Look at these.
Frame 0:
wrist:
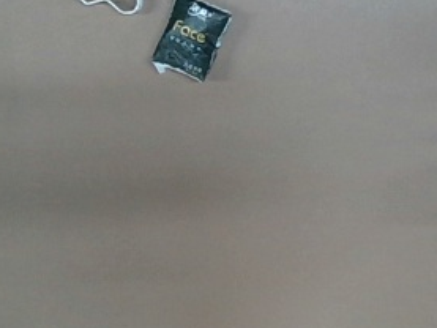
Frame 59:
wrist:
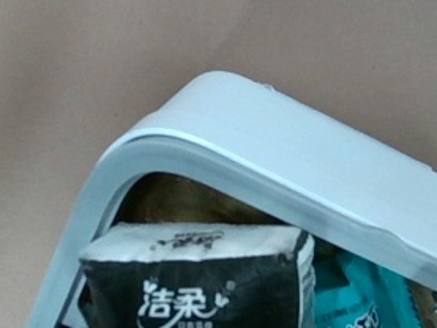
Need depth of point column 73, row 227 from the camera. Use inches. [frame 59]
6.7 inches.
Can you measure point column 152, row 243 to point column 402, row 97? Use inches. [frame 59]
5.8 inches.
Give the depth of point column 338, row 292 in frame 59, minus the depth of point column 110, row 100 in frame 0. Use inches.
-17.7 inches.
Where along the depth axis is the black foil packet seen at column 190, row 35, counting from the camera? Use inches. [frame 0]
23.0 inches.
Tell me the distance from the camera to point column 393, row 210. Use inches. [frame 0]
24.9 inches.
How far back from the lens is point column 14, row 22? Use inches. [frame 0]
24.1 inches.
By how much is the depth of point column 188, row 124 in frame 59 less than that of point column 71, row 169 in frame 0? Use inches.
19.0 inches.
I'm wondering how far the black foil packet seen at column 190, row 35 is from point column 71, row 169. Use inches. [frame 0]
7.5 inches.
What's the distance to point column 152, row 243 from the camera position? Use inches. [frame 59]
6.2 inches.
